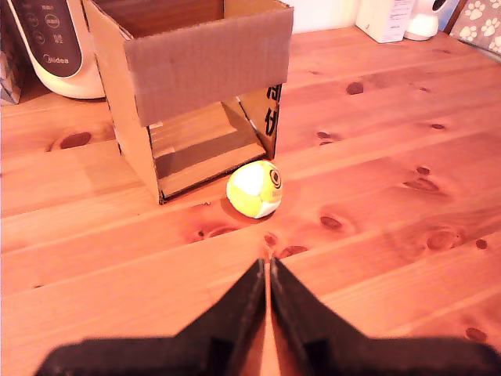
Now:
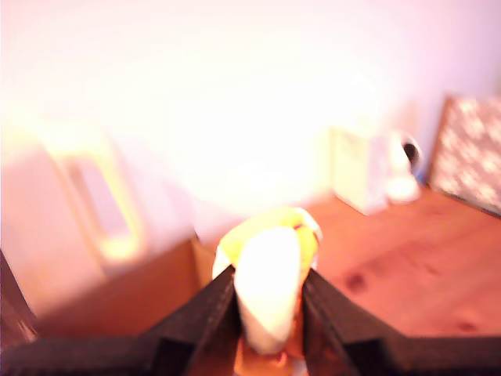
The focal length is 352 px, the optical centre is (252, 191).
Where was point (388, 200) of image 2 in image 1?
[405, 34]
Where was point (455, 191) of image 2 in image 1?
[472, 38]
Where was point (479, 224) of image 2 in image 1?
[481, 66]
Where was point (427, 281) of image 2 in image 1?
[417, 95]
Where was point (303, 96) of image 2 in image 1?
out of view
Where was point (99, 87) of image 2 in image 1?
out of view
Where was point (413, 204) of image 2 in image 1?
[427, 41]
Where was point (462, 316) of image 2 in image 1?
[437, 121]
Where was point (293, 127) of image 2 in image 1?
out of view
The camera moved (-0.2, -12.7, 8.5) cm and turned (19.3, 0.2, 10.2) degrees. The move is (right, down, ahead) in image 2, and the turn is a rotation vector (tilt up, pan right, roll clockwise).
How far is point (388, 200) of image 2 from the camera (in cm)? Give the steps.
Match in image 1: (405, 34)
Lens distortion: small
Corrected for the turn = (405, 34) rotated by (-19.3, -0.2, -10.2) degrees = (372, 140)
Disparity in y = 140 - 200 = -60 px
Pixels from centre = 140 - 191 = -51 px
Depth = (focal length · move down - pixels from centre · move ahead) / disparity = (352 · (-12.7) - (-51) · 8.5) / (-60) = (-4470.4 - (-433.5)) / (-60) = -4036.9 / (-60) = 67.3 cm
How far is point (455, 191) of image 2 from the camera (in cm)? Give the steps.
Match in image 1: (472, 38)
Lens distortion: small
Corrected for the turn = (472, 38) rotated by (-19.3, -0.2, -10.2) degrees = (432, 133)
Disparity in y = 133 - 191 = -58 px
Pixels from centre = 133 - 191 = -58 px
Depth = (focal length · move down - pixels from centre · move ahead) / disparity = (352 · (-12.7) - (-58) · 8.5) / (-58) = (-4470.4 - (-493)) / (-58) = -3977.4 / (-58) = 68.6 cm
